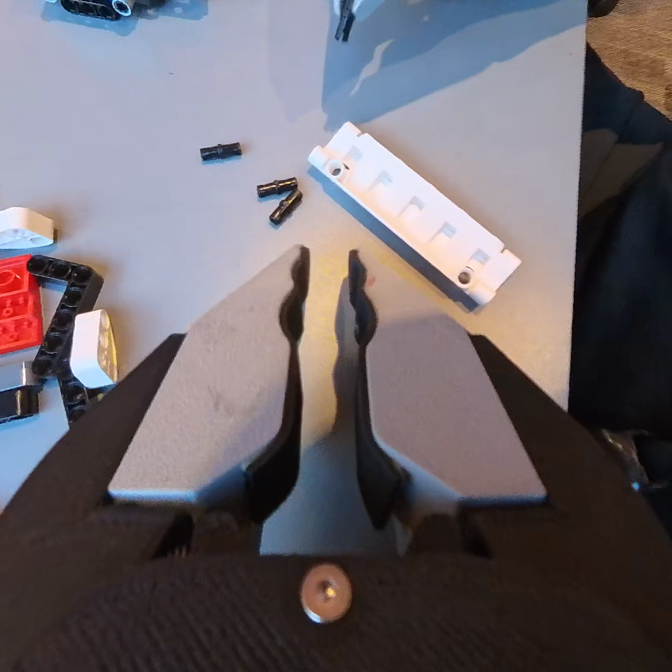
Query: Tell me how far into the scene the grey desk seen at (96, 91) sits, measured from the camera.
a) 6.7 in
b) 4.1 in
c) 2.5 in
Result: a)
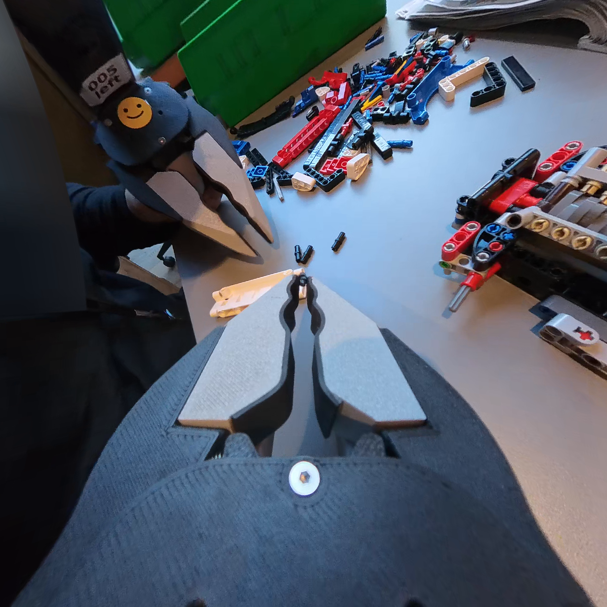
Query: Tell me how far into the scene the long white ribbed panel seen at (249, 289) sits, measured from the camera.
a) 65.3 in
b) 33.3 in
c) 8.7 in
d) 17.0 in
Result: c)
